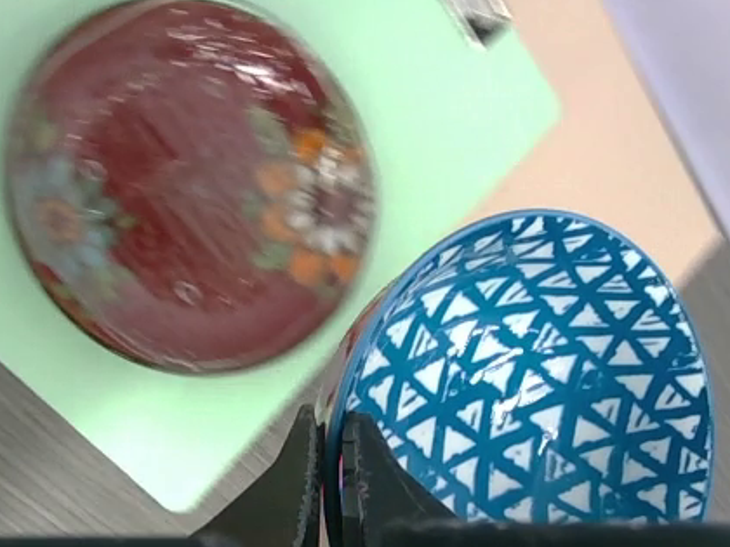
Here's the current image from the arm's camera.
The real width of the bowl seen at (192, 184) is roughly 6.2 in.
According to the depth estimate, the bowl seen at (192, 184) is 11.5 in from the camera.
